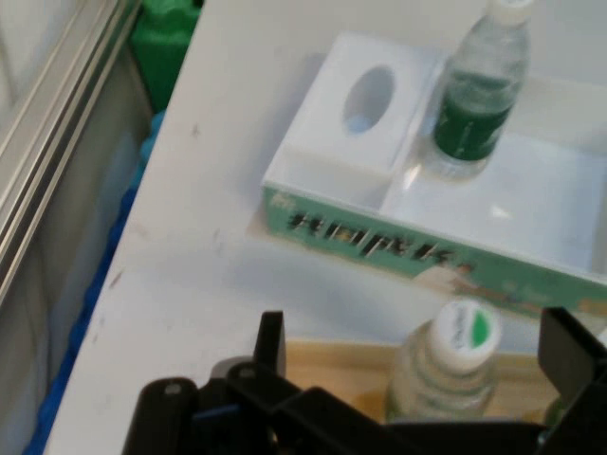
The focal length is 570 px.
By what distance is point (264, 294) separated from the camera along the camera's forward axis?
51.8 centimetres

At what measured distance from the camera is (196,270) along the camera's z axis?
53.5cm

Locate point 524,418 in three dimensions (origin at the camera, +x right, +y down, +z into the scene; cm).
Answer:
(17.1, 14.8, 44.8)

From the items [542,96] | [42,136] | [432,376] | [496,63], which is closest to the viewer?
[432,376]

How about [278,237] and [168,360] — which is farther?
[278,237]

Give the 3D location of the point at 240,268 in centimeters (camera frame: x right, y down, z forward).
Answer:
(-5.9, 3.9, 53.3)

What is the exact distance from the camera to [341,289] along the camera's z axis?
0.52 meters

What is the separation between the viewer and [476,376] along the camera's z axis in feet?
0.99

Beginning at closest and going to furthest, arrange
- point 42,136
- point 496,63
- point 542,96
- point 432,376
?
point 432,376
point 496,63
point 542,96
point 42,136

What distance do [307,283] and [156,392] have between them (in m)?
0.40

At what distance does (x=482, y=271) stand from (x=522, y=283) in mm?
31

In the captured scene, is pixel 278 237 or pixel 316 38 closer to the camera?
pixel 278 237

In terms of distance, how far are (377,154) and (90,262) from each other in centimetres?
61.1

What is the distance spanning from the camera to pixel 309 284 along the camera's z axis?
20.49 inches

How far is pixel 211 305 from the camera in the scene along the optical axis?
0.52 m

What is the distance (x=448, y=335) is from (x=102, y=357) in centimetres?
32.6

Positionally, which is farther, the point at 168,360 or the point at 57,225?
the point at 57,225

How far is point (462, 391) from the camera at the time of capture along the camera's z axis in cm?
30.8

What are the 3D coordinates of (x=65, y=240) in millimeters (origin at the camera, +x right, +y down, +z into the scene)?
(-347, 20, 842)

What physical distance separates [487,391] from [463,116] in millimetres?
257

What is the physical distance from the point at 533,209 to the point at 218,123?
1.103 ft

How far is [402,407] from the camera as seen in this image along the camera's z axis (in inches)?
13.75

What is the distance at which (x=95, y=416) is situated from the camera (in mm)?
468
